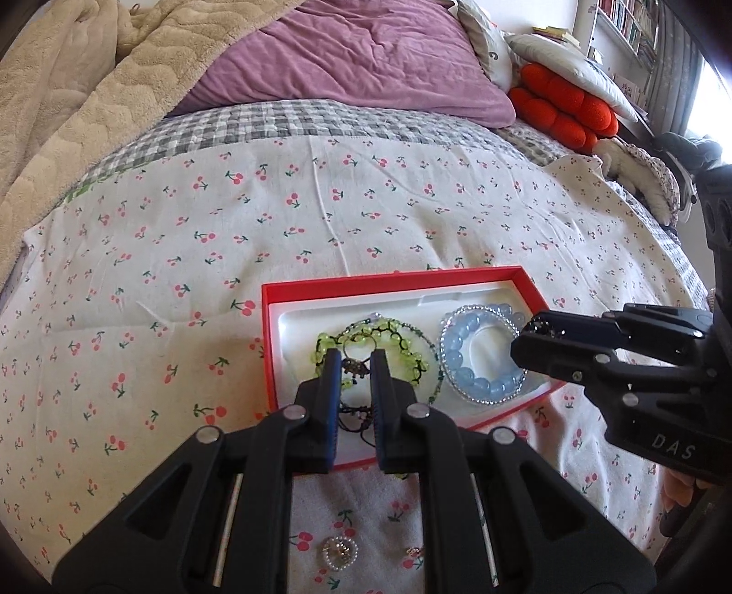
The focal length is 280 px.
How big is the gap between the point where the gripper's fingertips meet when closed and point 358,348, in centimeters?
1.1

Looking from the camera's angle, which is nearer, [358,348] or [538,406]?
[358,348]

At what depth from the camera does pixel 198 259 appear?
19.8 centimetres

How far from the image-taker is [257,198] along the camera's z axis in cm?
24.9

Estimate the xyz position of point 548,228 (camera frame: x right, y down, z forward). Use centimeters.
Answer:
(25.0, -7.7, 29.4)

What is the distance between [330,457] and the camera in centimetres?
6.8

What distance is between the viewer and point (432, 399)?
129 millimetres

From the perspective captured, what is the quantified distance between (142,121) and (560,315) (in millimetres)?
532

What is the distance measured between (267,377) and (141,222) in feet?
0.727

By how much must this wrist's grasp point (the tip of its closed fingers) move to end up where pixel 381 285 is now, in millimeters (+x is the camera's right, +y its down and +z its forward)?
(16, -36, 27)

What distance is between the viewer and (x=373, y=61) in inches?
16.74

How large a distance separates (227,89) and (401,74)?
13.53 inches

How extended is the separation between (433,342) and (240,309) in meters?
0.124

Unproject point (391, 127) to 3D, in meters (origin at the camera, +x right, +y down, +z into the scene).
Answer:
(0.054, -0.230, 0.354)

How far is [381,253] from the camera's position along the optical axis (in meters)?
0.234

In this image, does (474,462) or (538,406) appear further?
(538,406)

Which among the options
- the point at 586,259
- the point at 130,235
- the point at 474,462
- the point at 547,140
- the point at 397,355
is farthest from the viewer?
the point at 547,140

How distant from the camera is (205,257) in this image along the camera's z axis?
0.201 m

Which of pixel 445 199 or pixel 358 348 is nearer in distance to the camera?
pixel 358 348

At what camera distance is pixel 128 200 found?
0.211m

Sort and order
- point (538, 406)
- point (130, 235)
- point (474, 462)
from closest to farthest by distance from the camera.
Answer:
point (474, 462)
point (538, 406)
point (130, 235)

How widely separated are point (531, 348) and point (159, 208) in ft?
1.025

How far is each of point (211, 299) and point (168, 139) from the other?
0.832ft

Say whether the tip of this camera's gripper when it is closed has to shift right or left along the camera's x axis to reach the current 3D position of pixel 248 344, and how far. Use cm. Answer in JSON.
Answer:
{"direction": "left", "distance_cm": 6.6}

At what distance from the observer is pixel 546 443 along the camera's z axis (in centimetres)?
14.4

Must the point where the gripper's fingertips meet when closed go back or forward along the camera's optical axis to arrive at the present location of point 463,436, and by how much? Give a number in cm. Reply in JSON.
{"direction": "back", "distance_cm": 5.9}

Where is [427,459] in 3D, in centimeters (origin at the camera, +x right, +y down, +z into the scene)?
(1.9, 4.4, 6.0)
